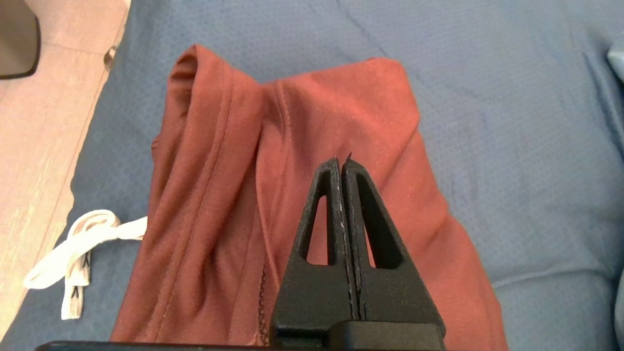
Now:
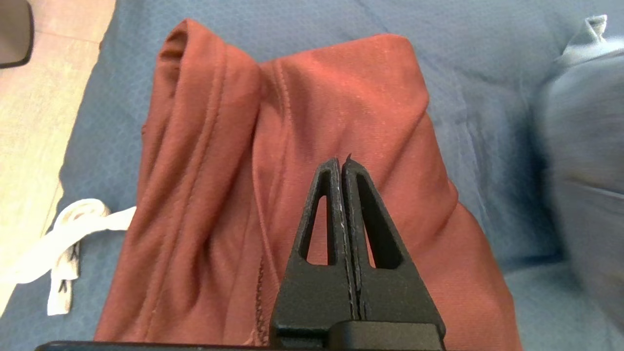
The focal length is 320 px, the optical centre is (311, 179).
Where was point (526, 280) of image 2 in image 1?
[514, 289]
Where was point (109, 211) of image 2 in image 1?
[120, 222]
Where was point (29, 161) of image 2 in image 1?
[32, 169]
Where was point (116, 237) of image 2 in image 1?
[125, 246]
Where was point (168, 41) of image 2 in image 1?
[178, 63]
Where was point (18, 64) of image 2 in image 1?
[24, 75]
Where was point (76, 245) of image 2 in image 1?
[88, 254]
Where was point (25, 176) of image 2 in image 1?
[28, 184]
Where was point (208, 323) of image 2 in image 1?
[213, 327]
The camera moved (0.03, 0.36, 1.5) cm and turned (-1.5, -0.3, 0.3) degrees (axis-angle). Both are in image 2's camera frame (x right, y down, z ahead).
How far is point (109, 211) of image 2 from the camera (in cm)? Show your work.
Match in image 1: (120, 222)
Lens distortion: small
Without the rotation = (120, 222) rotated by (1.5, 0.3, -0.3) degrees = (123, 214)
Disparity in x = 123 − 109 = 14 px
Pixels from centre = 123 − 311 = -188 px
Depth = (focal length × move right − pixels from centre × move ahead) ÷ disparity = (320 × 0.03 − (-188) × 1.5) ÷ 14 = (9.6 − (-282)) ÷ 14 = 291.6 ÷ 14 = 20.8 cm
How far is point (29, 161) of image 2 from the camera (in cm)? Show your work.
Match in image 1: (32, 169)
Lens distortion: small
Without the rotation = (32, 169) rotated by (1.5, 0.3, -0.3) degrees = (35, 162)
Disparity in x = 35 − 29 = 6 px, too small to triangulate
Depth ≈ 75.4 cm
